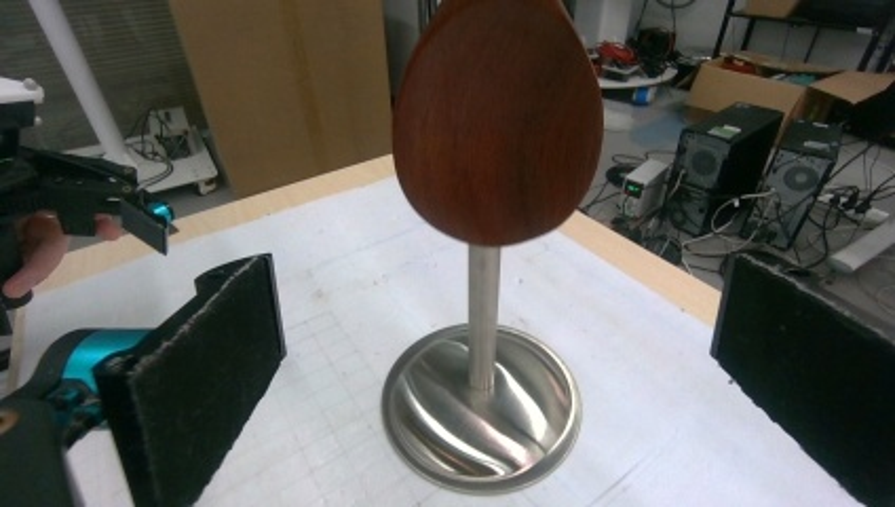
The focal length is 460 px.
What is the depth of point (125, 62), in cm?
205.2
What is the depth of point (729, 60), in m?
2.413
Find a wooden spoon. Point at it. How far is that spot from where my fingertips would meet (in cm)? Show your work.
Where the fingertips would meet: pixel (484, 279), depth ≈ 11.2 cm
Wooden spoon: pixel (499, 106), depth ≈ 15.3 cm
Forward = object depth − fingertip depth = 15.3 − 11.2 = 4.1 cm
Right of the fingertips ≈ 0.8 cm
Down from the fingertips ≈ -5.5 cm
Straight-line distance = √(forward² + right² + down²) = √(4.1² + 0.8² + (-5.5)²) = 6.9 cm
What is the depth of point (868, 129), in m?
2.281
